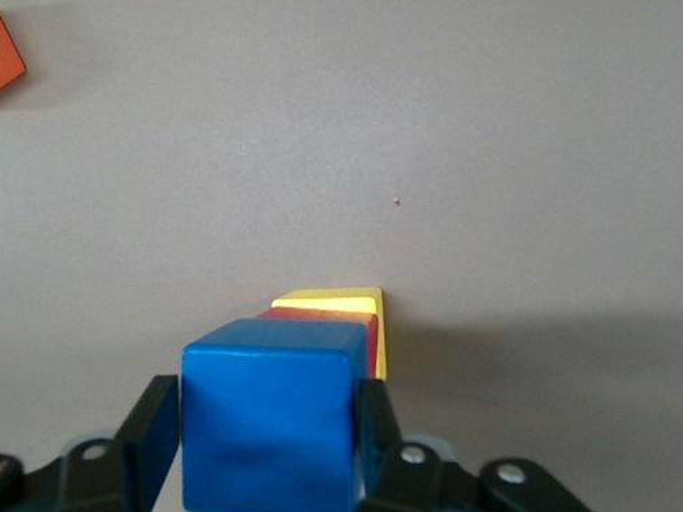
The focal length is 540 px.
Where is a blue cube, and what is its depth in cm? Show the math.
Location: (273, 433)
Edge pixels: (181, 413), (352, 427)
Apparent size = sqrt((352 - 181)**2 + (427 - 413)**2) = 172 px
Actual size ~ 4.7 cm
Depth = focal length * actual size / apparent size = 540 * 4.7 / 172 = 14.8 cm
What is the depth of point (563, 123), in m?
0.277
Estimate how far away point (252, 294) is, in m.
0.303
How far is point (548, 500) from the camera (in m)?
0.099
